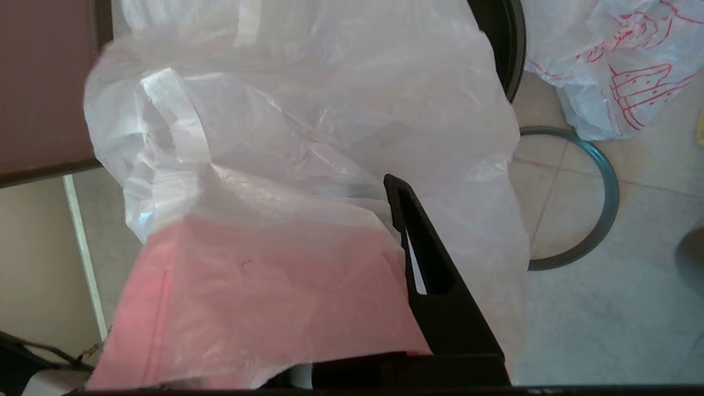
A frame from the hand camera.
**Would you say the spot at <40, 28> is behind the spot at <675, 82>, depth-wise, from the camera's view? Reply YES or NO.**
YES.

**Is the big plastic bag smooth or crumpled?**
crumpled

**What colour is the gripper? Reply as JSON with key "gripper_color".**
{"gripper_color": "black"}

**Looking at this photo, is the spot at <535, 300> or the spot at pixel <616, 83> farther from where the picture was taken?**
The spot at <535, 300>.

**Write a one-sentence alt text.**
A black gripper finger beside a translucent white and pink plastic bag, above a tiled floor with a ring and a red-printed bag.

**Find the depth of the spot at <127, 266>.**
About 927 mm.

